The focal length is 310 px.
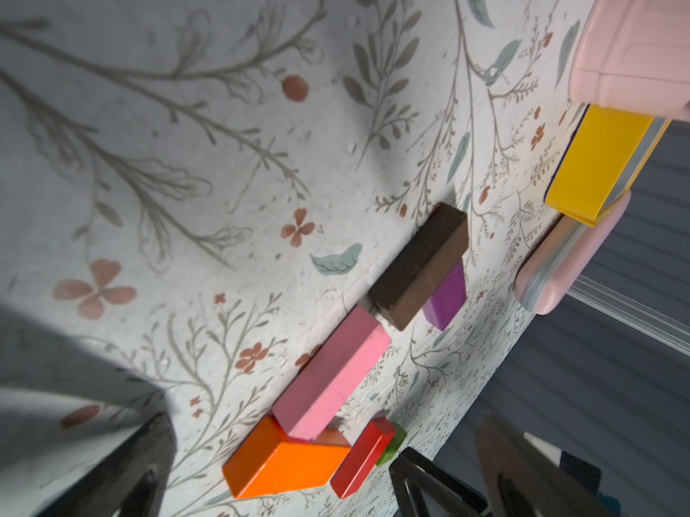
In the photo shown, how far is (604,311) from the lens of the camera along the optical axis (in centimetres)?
73.4

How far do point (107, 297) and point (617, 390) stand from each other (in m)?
0.894

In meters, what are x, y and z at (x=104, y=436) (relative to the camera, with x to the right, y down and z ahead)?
(-0.070, 0.048, 0.085)

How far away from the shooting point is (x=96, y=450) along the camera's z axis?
8.5cm

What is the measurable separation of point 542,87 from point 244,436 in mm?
233

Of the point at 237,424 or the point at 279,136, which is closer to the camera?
the point at 279,136

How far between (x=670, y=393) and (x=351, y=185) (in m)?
0.872

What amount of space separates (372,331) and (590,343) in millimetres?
805

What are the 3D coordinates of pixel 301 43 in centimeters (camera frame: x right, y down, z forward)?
(-1.1, -4.9, 7.3)

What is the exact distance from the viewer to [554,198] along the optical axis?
290 millimetres

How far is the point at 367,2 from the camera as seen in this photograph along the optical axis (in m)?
0.081

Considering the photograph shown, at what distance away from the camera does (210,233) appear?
0.079 meters

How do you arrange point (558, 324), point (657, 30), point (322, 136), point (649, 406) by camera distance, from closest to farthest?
1. point (322, 136)
2. point (657, 30)
3. point (649, 406)
4. point (558, 324)

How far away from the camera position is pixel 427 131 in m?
0.124

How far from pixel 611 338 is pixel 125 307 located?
91.9 centimetres

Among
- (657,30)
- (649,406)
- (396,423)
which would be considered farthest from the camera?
(649,406)

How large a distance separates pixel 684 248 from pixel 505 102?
0.603 m

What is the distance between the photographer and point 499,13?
122 millimetres

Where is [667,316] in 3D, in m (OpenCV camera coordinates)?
(0.666, 0.112, 0.671)

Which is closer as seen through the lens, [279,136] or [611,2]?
[279,136]

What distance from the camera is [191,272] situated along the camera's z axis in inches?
3.18

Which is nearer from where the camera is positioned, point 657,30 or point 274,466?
point 274,466

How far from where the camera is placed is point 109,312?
71 mm
